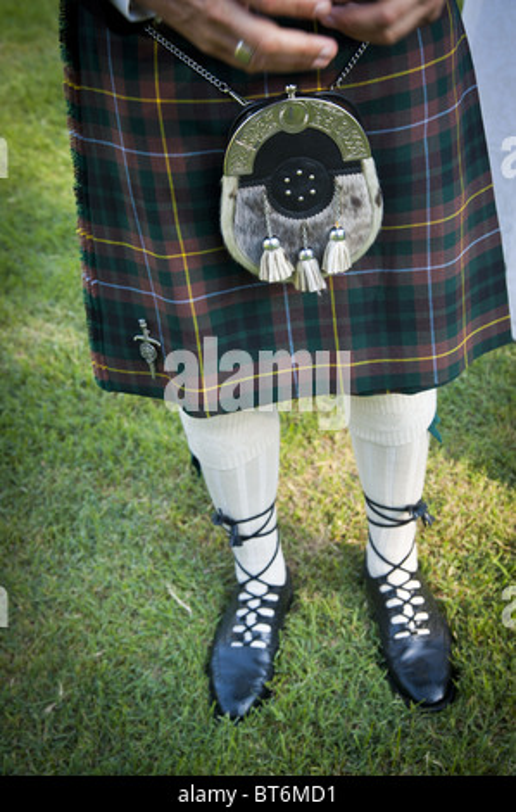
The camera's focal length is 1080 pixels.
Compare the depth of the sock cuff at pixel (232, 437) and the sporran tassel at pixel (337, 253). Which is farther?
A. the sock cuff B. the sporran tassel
A.
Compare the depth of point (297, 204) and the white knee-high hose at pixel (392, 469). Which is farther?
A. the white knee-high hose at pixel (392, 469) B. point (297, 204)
A.
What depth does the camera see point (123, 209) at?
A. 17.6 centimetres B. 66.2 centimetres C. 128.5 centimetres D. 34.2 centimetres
C.
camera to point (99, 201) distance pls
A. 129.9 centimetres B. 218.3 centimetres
A.
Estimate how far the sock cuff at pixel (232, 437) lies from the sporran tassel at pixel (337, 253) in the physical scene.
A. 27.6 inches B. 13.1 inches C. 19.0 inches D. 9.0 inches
B.
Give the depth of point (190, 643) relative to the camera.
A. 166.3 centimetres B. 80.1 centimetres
A.
